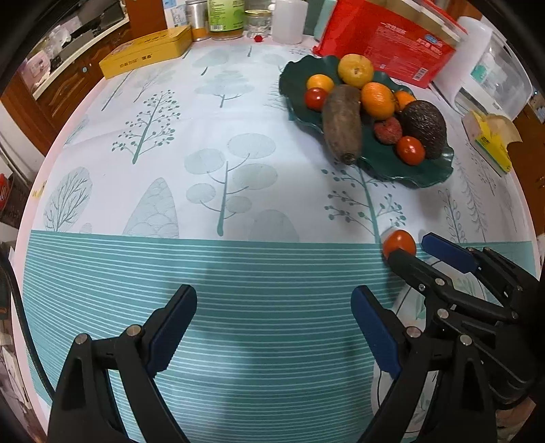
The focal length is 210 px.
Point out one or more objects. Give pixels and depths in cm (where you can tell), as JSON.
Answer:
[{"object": "tomato", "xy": [399, 243], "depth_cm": 13.7}, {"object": "white appliance", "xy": [483, 75]}, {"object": "green plate", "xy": [402, 170], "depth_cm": 17.5}]

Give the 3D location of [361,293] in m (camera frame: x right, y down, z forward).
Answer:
(0.047, 0.033, 0.099)

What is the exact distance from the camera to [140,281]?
133 mm

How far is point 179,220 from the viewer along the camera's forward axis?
0.495 ft

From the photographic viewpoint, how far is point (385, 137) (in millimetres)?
175

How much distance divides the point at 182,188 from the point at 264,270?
0.307 ft

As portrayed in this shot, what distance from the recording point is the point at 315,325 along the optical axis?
0.133 meters

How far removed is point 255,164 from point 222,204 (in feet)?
0.152

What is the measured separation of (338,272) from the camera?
147 millimetres

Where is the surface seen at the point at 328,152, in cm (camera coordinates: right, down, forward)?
(5.4, -7.5, 18.5)

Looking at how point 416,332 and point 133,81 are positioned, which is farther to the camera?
point 133,81

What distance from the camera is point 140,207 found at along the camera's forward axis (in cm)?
15.2

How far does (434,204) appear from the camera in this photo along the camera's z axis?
0.178m

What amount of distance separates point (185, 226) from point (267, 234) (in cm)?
6.3

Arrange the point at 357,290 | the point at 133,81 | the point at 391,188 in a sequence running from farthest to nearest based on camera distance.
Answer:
the point at 133,81 → the point at 391,188 → the point at 357,290

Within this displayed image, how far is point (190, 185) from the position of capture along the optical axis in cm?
16.2

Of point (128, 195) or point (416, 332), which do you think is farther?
point (128, 195)

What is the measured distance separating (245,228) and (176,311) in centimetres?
8.2
